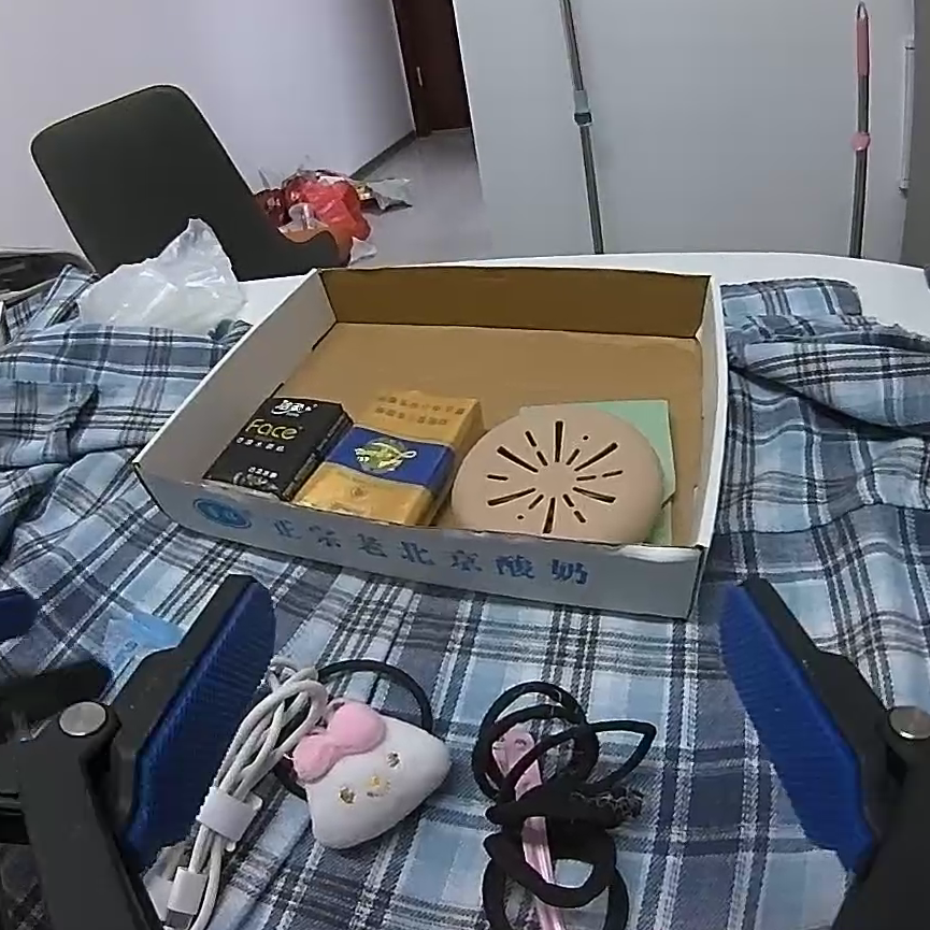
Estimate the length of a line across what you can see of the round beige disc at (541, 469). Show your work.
Real span ~ 8.0 cm
Edge pixels: (463, 461), (662, 482)
Span in the image = sqrt((662 - 463)**2 + (482 - 461)**2) = 200 px
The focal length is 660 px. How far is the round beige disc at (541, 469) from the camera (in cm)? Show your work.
Distance = focal length * real span / span in the image = 660 * 8.0 / 200 = 26.4 cm
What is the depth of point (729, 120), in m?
1.20
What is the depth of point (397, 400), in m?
0.31
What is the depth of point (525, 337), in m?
0.37
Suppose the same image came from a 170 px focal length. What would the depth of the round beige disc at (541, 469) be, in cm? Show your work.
Distance = focal length * real span / span in the image = 170 * 8.0 / 200 = 6.8 cm
